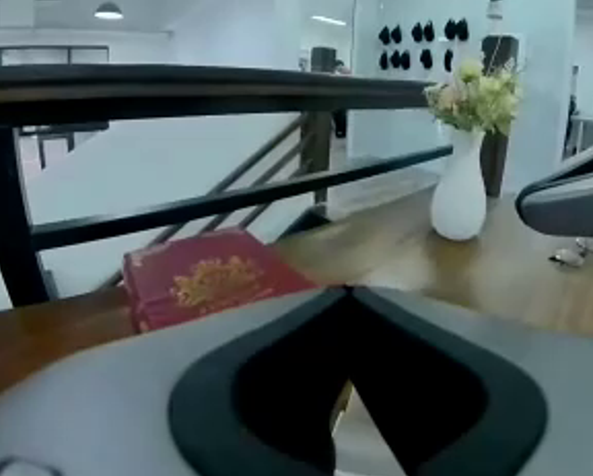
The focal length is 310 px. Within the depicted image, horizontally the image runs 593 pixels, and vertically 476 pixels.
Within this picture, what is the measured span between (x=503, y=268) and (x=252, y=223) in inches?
82.19

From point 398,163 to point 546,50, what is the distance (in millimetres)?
3280

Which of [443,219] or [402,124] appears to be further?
[402,124]

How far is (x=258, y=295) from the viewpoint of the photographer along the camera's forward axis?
34.5 centimetres

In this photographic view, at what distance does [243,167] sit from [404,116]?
8.259ft

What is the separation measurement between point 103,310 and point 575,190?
46.3cm

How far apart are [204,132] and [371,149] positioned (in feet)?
8.840

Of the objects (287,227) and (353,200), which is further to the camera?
(353,200)

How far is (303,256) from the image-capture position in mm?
505

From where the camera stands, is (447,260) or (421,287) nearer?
(421,287)

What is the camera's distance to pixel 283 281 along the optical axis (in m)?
0.364

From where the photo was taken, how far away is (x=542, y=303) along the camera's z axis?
358 millimetres

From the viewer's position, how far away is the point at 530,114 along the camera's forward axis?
275.7cm

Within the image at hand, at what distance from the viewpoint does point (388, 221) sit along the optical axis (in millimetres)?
614

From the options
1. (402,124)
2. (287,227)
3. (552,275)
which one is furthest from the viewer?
(402,124)

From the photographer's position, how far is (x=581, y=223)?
11.8 cm

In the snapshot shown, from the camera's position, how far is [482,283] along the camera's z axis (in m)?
0.418

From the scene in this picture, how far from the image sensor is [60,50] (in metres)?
4.258

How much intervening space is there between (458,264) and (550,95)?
358.4 cm

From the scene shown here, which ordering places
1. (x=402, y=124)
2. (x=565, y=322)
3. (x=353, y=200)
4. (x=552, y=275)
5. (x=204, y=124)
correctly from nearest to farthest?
(x=565, y=322) < (x=552, y=275) < (x=204, y=124) < (x=353, y=200) < (x=402, y=124)

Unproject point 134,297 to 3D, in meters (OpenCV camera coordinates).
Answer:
(-0.175, 0.071, 0.341)

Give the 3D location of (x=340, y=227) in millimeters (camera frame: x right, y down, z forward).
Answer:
(83, -18, 593)

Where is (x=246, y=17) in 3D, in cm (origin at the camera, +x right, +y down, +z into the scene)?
(-68.9, -253.8, 306.2)
